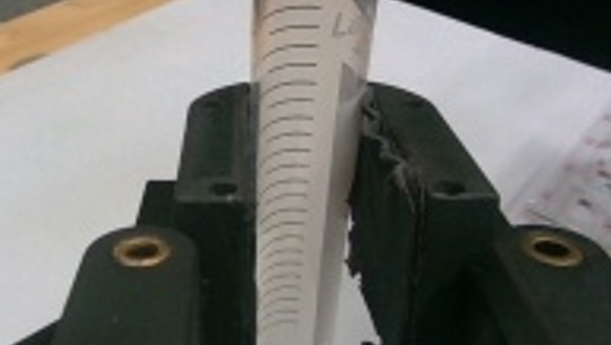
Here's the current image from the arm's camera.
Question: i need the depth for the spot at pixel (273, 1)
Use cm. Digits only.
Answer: 7.5

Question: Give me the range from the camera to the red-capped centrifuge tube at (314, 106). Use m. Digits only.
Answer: 0.081

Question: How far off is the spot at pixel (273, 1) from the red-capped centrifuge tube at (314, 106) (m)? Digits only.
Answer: 0.013

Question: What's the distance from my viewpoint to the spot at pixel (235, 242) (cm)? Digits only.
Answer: 7.6

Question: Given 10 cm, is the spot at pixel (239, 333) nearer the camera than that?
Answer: yes

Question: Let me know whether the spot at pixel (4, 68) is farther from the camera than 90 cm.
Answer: no

